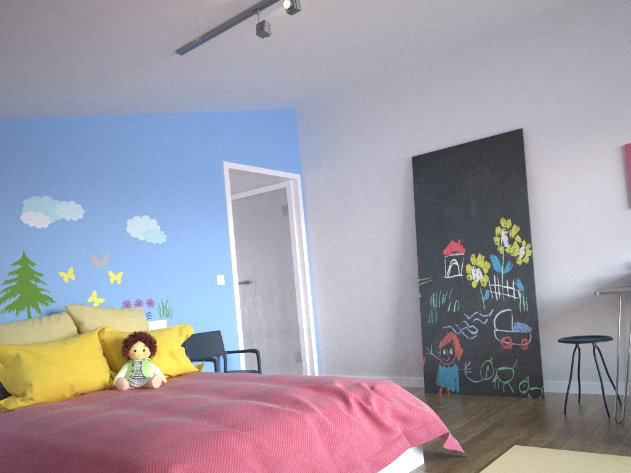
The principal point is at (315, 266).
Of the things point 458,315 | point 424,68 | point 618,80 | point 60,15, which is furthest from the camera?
point 424,68

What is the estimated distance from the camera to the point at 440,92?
462 centimetres

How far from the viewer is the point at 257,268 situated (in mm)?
5831

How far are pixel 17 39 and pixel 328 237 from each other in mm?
3483

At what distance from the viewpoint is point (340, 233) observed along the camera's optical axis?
17.4 feet

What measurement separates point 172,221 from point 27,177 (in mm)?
1107

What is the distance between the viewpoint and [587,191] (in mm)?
3917

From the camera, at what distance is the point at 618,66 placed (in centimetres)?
378

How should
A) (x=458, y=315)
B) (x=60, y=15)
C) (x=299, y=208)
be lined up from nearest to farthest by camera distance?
(x=60, y=15) < (x=458, y=315) < (x=299, y=208)

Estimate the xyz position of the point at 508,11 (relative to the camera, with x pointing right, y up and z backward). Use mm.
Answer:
(1325, 1757, -3755)

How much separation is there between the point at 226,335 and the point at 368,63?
2.51 m

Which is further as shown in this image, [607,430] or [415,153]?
[415,153]

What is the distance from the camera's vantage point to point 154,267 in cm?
413

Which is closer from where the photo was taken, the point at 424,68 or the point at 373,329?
the point at 424,68

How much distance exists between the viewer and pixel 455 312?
4393 millimetres

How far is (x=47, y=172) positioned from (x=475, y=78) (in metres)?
3.30

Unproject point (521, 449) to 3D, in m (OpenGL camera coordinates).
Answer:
(1.05, -0.93, -2.79)

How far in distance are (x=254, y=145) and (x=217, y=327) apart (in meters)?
1.76

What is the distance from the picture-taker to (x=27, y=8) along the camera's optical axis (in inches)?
79.3

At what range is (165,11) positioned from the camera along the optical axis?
2.34m

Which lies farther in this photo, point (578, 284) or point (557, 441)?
point (578, 284)

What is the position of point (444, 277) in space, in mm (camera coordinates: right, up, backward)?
(1060, -90, -4480)

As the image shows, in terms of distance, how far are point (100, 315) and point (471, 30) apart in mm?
3312
